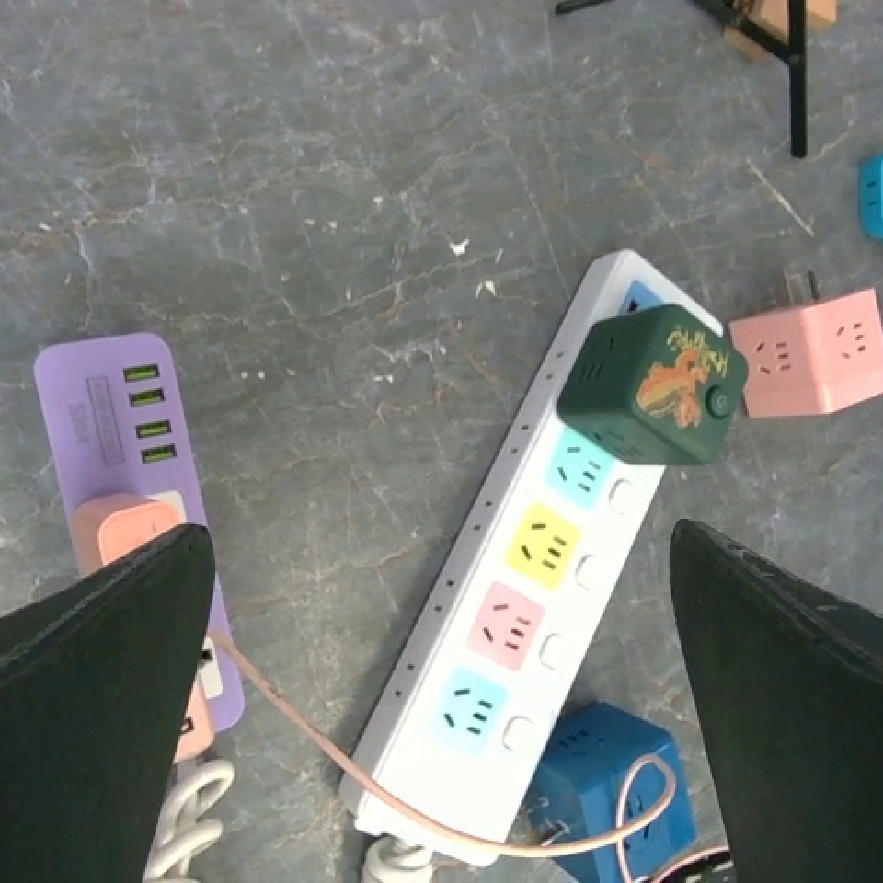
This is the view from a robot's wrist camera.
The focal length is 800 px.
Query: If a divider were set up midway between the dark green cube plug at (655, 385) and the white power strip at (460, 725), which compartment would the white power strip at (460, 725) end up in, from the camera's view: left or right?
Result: left
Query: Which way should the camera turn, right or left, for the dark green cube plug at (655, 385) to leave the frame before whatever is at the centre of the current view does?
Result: left
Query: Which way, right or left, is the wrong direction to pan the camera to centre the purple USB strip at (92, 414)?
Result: right
